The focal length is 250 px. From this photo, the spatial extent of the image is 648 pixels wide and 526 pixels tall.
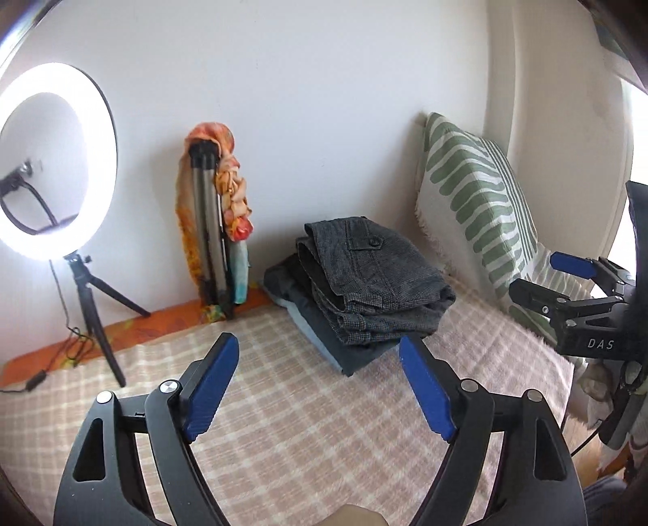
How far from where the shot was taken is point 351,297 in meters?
0.33

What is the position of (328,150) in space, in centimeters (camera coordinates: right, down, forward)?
(1.8, -24.4, 47.4)

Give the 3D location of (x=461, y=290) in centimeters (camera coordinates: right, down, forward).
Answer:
(35.6, 5.6, 55.3)

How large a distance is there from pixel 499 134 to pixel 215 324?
1272mm

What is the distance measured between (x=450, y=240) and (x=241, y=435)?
0.64 metres

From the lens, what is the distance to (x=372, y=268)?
1.337ft

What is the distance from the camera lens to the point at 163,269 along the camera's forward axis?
1.295ft

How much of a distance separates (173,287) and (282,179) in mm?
299

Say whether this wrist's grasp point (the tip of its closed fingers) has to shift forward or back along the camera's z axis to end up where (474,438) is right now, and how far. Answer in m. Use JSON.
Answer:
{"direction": "back", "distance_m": 0.085}

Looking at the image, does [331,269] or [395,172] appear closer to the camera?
[331,269]

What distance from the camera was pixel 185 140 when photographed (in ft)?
0.84

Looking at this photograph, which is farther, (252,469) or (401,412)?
(401,412)

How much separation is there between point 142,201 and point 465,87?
1037 mm

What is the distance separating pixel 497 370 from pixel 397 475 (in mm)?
276

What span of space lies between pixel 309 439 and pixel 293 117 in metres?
0.51

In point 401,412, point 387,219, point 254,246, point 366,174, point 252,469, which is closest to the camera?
point 252,469

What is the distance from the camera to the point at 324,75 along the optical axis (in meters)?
0.37

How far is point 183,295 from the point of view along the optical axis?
0.44 meters

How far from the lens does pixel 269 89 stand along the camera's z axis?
340 millimetres

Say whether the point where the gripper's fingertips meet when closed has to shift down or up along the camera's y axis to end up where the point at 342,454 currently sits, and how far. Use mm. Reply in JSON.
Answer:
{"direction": "down", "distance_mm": 192}

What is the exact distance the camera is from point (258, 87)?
32.7 cm

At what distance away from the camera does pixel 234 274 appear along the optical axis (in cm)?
38.6

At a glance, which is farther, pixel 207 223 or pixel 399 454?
pixel 207 223

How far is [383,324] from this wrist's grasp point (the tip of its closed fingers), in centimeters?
21.3

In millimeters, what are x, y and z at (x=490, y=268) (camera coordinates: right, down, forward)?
(450, -2, 545)

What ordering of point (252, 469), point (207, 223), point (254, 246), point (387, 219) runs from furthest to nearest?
point (387, 219) > point (254, 246) > point (207, 223) > point (252, 469)

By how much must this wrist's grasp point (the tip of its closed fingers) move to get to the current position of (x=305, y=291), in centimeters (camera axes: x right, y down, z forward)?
(-2.3, 0.2, 26.5)
